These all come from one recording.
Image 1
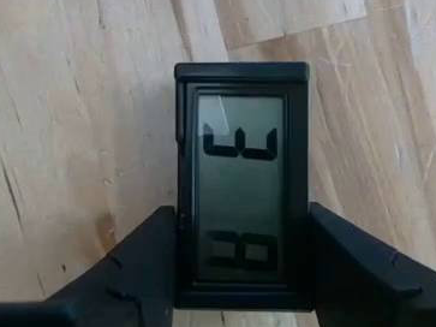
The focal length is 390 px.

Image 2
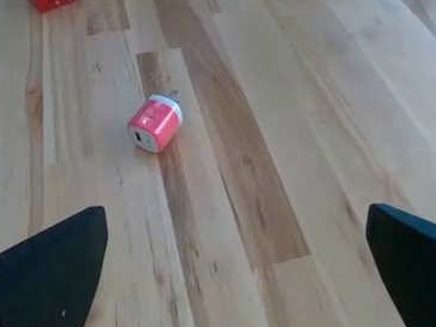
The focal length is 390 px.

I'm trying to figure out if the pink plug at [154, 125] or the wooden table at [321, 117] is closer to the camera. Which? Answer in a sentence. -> The nearer to the camera, of the pink plug at [154, 125] and the wooden table at [321, 117], is the pink plug.
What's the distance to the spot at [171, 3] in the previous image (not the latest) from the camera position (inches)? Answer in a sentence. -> The spot at [171, 3] in the previous image (not the latest) has a depth from the camera of 4.1 inches.
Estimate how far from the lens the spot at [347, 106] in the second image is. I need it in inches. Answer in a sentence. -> Measured from the camera, the spot at [347, 106] in the second image is 13.7 inches away.
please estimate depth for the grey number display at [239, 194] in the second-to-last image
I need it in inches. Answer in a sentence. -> The grey number display at [239, 194] in the second-to-last image is at a depth of 3.7 inches.
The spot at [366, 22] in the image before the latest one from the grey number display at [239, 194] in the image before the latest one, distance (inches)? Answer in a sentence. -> The segment joining the spot at [366, 22] in the image before the latest one and the grey number display at [239, 194] in the image before the latest one has a length of 2.3 inches.
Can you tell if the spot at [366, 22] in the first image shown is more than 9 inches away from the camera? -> no
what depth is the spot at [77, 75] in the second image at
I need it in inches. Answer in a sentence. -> The camera sees the spot at [77, 75] in the second image at a depth of 14.1 inches.
